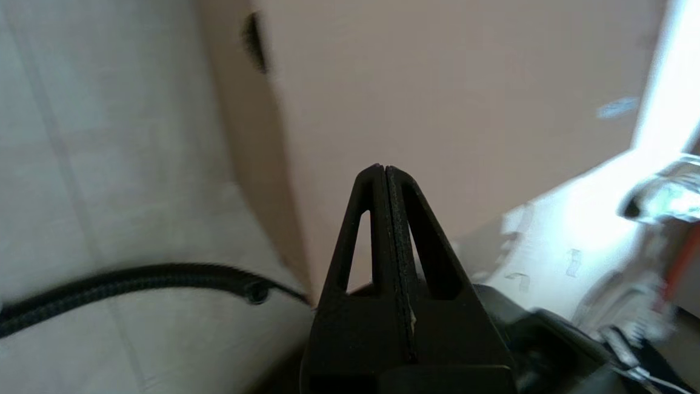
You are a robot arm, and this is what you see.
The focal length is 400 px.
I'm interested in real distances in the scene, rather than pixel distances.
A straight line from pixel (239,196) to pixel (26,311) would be 17.1 cm long.
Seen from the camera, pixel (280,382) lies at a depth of 49.3 cm.
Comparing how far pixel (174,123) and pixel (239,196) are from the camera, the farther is pixel (239,196).
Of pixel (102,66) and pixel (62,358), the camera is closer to pixel (102,66).
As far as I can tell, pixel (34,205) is 26.0 cm from the camera.
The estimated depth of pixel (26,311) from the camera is 28.2 cm.
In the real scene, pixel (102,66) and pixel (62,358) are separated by 24.5 cm, point to point.
